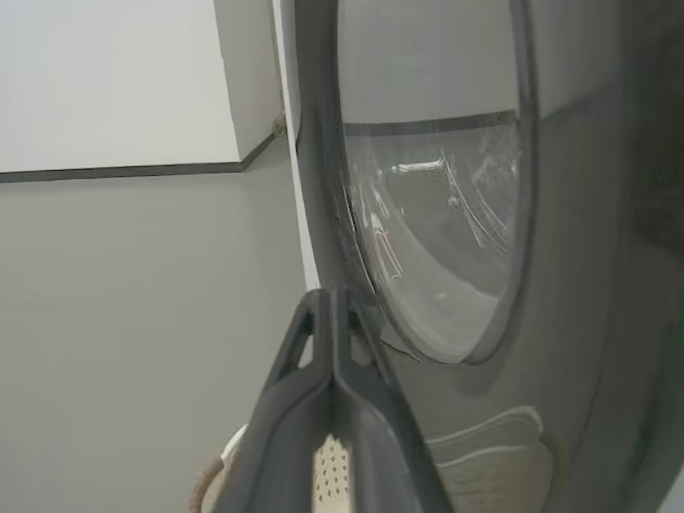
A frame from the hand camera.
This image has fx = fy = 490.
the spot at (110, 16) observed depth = 1.4 m.
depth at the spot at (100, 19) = 1.4 m.
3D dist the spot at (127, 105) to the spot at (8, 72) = 0.4 m.
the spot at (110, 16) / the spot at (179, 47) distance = 0.2 m.
